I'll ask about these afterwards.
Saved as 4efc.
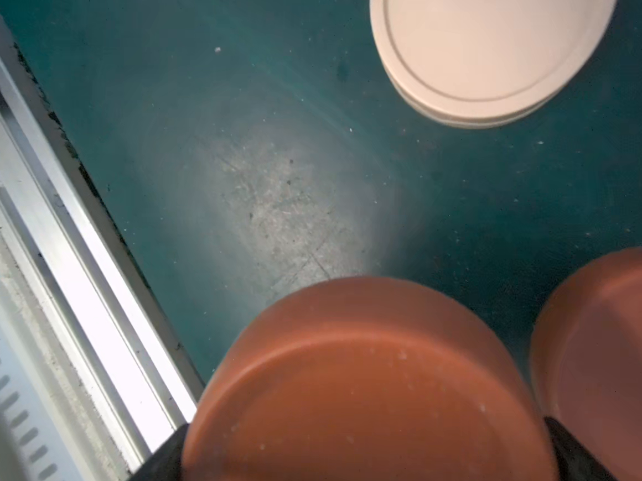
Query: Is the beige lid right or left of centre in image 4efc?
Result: right
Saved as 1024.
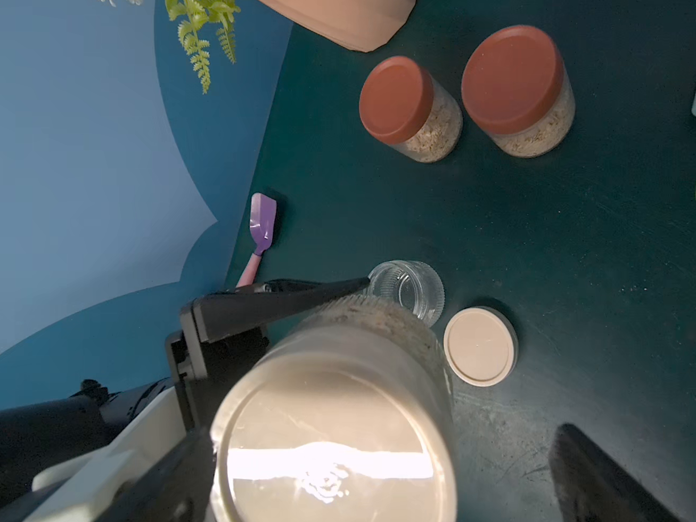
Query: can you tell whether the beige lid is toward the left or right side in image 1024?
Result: right
